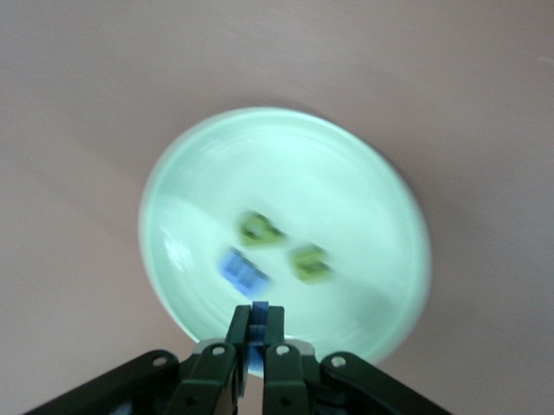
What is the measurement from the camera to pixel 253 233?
0.25 m

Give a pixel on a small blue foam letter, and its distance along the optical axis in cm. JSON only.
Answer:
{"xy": [260, 314], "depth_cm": 15.3}

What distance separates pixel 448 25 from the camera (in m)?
0.19

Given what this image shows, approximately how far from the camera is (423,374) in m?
0.25

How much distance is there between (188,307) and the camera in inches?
10.69

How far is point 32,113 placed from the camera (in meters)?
0.28

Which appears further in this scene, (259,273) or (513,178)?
(259,273)

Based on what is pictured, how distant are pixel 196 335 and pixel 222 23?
9.12 inches

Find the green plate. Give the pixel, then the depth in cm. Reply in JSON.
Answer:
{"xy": [355, 173], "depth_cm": 21.6}

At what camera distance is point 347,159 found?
21.3 centimetres

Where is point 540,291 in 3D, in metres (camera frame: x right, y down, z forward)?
(0.169, 0.052, 0.215)

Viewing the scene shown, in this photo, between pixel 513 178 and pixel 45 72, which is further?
pixel 45 72

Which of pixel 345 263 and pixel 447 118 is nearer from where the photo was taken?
pixel 447 118

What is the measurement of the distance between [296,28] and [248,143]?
0.08m

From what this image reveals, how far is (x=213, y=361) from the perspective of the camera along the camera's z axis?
4.37 inches

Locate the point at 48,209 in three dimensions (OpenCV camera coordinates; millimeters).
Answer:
(-211, -1, 303)

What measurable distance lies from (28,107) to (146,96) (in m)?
0.12

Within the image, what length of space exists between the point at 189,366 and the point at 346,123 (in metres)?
0.17

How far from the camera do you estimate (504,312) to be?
0.737ft
